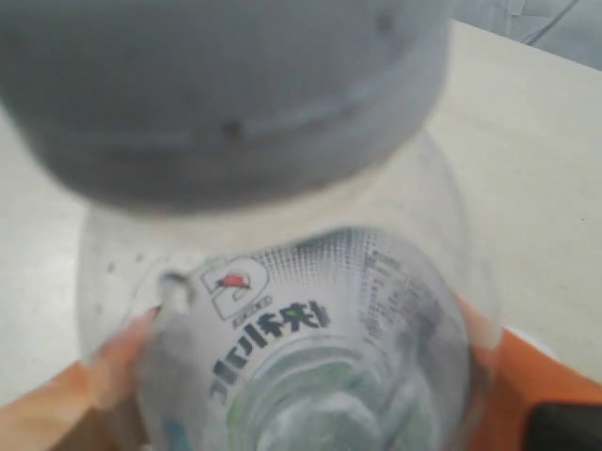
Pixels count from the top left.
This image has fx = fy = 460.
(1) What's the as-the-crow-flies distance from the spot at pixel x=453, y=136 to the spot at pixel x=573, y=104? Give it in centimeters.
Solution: The distance is about 12.4 centimeters.
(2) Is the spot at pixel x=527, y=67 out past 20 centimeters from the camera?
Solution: Yes
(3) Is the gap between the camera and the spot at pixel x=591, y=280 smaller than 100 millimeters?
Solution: No
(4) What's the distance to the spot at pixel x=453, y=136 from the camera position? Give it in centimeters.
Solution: 38.6 centimeters from the camera.
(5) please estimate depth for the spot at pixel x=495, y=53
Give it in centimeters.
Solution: It's roughly 48.7 centimeters from the lens.
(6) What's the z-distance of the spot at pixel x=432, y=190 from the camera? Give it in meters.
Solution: The depth is 0.340 meters.
